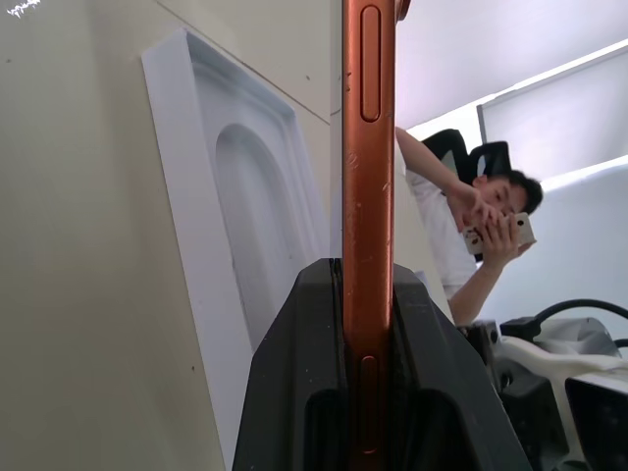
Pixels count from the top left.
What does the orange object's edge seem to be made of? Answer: It seems to be made of painted or anodized metal.
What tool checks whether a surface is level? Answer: A spirit level
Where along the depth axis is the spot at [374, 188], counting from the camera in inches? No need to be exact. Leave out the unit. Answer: 3
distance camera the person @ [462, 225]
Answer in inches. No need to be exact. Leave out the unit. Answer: 40
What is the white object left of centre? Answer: A shallow white box or tray
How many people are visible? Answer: There is one person visible.
